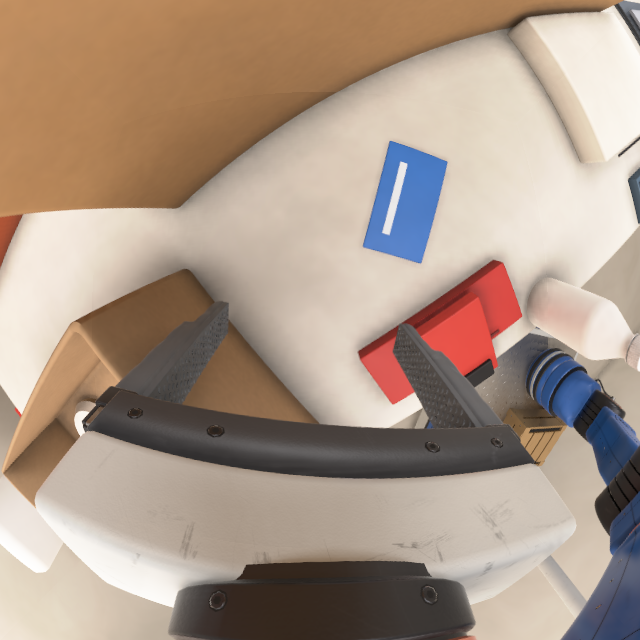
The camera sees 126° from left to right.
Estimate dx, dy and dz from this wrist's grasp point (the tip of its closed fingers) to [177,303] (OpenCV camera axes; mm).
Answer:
(-123, -21, 32)

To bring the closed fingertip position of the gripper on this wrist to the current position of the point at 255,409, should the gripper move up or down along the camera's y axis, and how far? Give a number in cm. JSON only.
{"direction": "down", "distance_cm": 7.7}

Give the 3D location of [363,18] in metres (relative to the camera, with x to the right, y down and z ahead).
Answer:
(0.029, -0.199, 0.116)

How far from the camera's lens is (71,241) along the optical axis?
0.918 feet

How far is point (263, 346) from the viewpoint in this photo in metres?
0.331

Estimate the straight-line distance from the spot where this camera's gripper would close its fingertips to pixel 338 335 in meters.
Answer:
0.123

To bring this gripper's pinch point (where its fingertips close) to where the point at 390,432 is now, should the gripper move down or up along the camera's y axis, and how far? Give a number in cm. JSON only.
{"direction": "down", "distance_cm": 2.6}

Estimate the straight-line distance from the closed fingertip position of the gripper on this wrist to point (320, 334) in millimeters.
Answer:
120

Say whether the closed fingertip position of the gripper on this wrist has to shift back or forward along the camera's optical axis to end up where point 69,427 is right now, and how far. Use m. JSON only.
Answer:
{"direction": "forward", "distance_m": 0.173}

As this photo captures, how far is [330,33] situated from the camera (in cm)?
12.2

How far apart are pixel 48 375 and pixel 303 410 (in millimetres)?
279

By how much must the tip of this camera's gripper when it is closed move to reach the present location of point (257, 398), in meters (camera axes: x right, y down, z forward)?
(-0.056, 0.070, 0.063)

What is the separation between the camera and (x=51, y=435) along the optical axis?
1.122ft

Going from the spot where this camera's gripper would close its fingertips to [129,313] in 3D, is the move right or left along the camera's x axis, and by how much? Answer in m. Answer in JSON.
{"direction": "left", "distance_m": 0.131}

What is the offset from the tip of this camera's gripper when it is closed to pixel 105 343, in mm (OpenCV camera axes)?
(-126, 8, -65)

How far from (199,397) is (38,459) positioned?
44.9 cm

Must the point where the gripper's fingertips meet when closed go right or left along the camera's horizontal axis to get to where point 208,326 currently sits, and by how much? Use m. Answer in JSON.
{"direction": "left", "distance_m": 0.059}

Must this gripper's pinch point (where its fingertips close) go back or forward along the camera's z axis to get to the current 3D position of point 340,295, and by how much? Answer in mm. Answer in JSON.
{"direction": "forward", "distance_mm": 104}

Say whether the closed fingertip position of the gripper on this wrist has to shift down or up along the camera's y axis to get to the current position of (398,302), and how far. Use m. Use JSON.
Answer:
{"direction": "up", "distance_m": 0.025}

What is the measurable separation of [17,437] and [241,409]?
27.7cm
